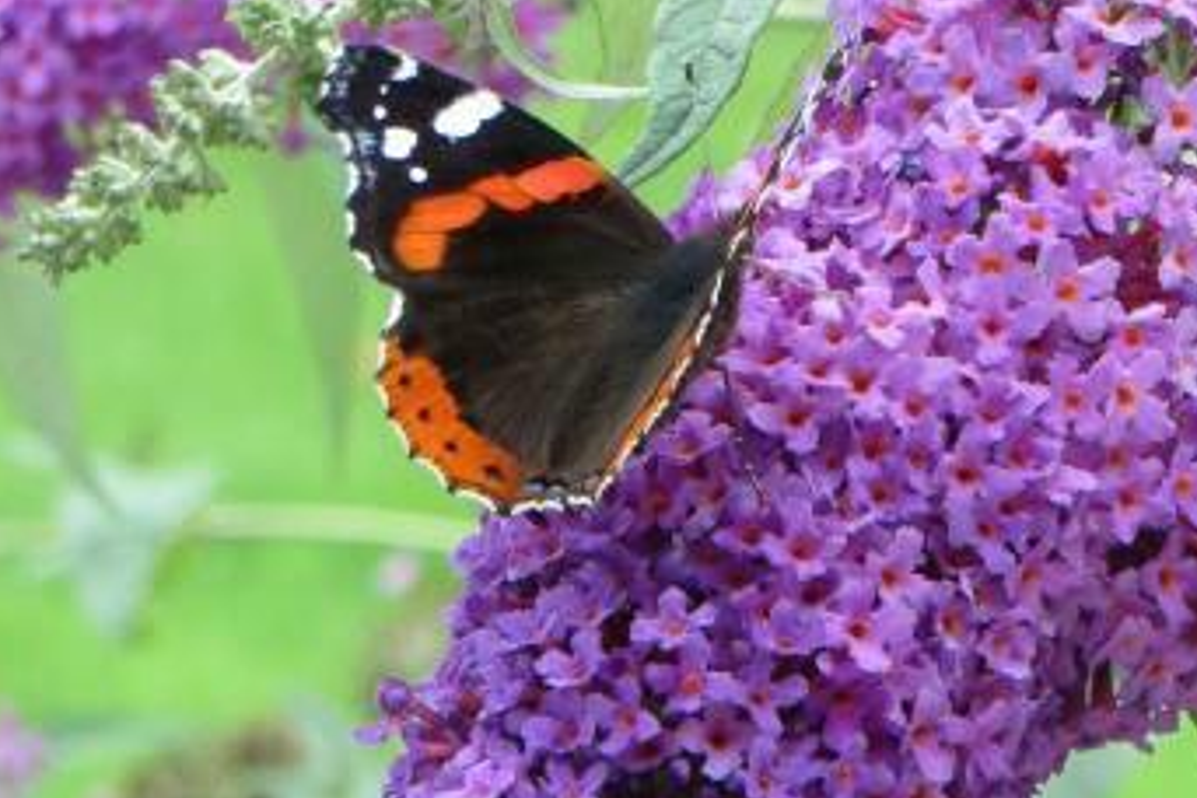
Camera-to-red admiral butterfly at pixel (519, 285) range? I need it in centimeters. Number only.
=> 55.1
Where along the depth axis is the purple flower cone at pixel (785, 750), counting from the camera? I need it in centimeters. Number only.
=> 51.2
